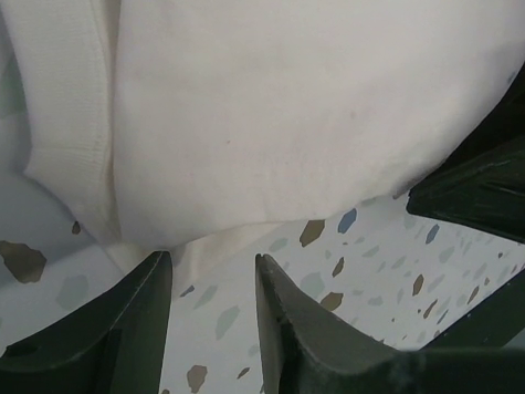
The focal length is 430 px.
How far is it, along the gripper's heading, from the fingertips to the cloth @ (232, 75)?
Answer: 4.9cm.
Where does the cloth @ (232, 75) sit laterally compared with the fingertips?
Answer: Right 0.7cm.
